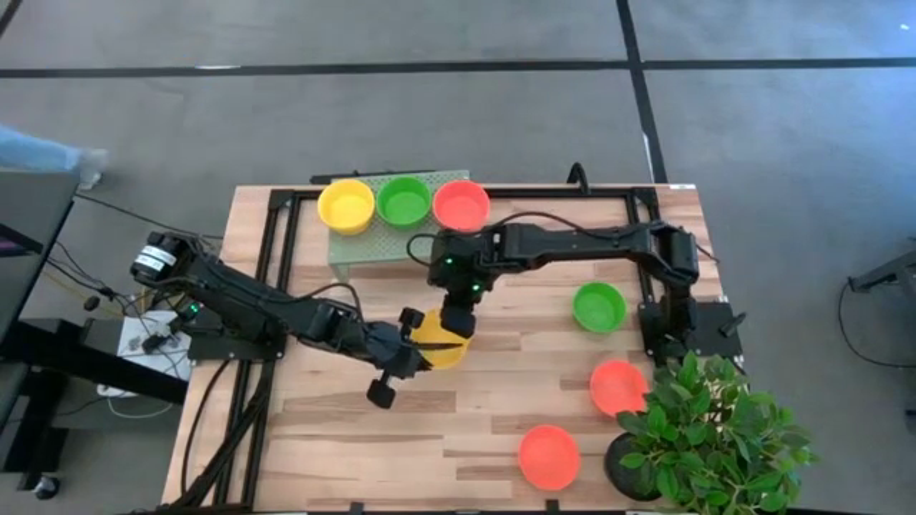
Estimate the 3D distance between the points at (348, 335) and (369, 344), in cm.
4.5
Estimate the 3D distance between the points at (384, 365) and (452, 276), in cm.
19.5
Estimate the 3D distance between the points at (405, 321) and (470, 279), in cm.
14.6
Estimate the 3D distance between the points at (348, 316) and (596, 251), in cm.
40.7
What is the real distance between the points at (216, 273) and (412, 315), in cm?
33.0
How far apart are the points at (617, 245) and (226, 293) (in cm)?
58.4
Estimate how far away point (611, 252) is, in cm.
69.0
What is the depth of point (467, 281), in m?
0.817
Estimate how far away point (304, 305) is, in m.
0.728
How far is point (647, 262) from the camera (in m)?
0.689
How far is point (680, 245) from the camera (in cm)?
69.9
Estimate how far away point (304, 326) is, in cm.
72.0
